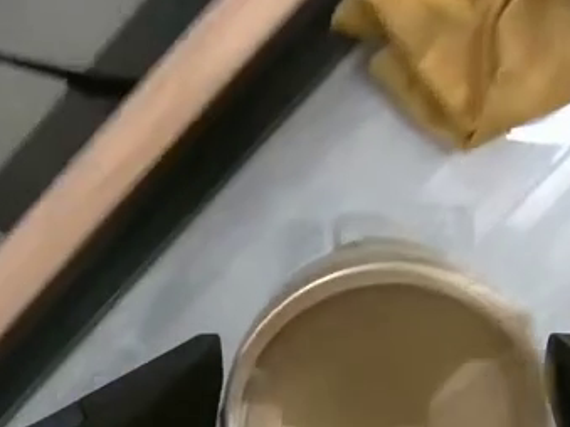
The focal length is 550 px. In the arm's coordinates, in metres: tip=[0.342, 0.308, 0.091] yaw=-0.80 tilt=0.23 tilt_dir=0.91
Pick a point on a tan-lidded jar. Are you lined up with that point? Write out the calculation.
Tan-lidded jar: at (384, 397)
Spot straight below the gripper: (390, 362)
Offset right in the picture ≈ -0.001 m
Offset up in the picture ≈ -0.003 m
Picture right, in the arm's axes = (cos(yaw), sin(yaw)) = (cos(-0.80), sin(-0.80)) = (0.697, -0.717)
Picture up, in the arm's axes = (-sin(yaw), cos(yaw)) = (0.717, 0.697)
Move = offset right · picture right + offset up · picture up = -0.001 · (0.697, -0.717) + (-0.003) · (0.717, 0.697) = (-0.003, -0.001) m
Goal = tip + move = (0.342, 0.308) + (-0.003, -0.001) = (0.339, 0.307) m
Distance to move = √((-0.003)² + (-0.001)²) = 0.003 m
Lined up (within 0.02 m)? 0.003 < 0.02, so yes
